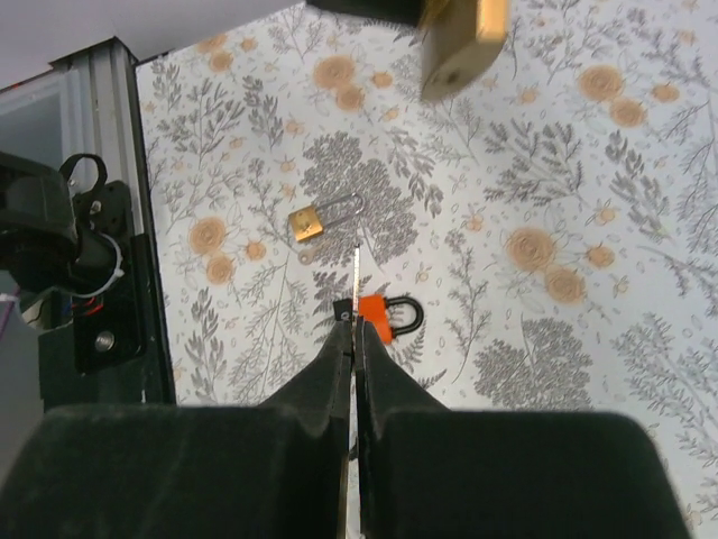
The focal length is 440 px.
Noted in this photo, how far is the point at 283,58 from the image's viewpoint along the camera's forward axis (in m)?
0.493

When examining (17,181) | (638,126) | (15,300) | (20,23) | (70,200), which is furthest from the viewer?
(20,23)

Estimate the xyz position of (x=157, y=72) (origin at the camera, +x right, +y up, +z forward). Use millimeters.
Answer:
(-242, 242, 523)

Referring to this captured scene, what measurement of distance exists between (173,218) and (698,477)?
1.615 ft

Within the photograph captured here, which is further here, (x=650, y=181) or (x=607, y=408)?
(x=650, y=181)

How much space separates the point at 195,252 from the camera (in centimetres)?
43.3

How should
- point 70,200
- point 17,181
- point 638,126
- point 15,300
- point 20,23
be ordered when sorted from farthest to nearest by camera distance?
point 20,23, point 15,300, point 638,126, point 70,200, point 17,181

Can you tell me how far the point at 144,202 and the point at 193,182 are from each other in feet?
0.192

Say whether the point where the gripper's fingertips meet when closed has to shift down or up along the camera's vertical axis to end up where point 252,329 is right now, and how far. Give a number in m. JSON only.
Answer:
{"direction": "down", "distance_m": 0.030}

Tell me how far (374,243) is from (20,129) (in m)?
0.476

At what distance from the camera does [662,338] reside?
1.092ft

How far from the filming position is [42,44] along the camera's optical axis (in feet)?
1.733

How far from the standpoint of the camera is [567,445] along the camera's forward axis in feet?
0.107

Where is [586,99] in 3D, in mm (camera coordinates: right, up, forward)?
(212, 163, 408)

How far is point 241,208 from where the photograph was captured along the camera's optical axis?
439 millimetres

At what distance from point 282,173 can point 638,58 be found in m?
0.358

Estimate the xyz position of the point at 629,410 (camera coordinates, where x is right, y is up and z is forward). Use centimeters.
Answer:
(20.0, -10.0, 32.2)

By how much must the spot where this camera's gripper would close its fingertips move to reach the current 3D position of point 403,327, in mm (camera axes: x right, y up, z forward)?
(37, -24, 213)

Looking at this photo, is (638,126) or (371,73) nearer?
(638,126)

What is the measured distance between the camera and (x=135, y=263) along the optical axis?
439 millimetres

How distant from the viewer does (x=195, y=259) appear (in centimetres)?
43.1

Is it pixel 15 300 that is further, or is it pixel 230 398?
pixel 15 300

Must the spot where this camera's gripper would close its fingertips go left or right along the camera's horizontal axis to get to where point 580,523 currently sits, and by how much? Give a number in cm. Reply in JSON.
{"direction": "right", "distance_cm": 1.6}

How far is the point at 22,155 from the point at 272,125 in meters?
0.317

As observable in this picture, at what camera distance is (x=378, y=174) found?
1.387 ft

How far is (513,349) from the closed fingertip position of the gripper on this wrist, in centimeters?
24.0

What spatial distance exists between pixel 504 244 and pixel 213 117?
1.108 feet
